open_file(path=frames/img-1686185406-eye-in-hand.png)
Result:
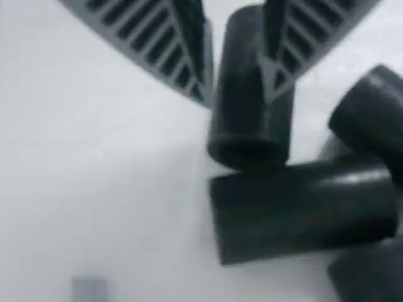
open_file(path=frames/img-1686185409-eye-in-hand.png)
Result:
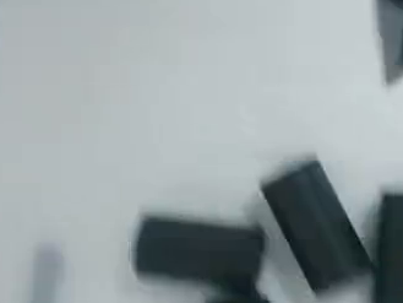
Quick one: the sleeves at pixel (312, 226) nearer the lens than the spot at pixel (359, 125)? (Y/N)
Y
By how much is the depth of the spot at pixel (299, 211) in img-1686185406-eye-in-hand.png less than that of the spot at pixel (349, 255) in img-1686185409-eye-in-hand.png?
12.5 cm
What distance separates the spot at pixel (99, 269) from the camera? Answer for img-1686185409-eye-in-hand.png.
31.8 cm
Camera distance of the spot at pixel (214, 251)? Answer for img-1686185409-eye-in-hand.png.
26.5 cm
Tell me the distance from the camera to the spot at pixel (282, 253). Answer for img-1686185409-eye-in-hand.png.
29.6 cm
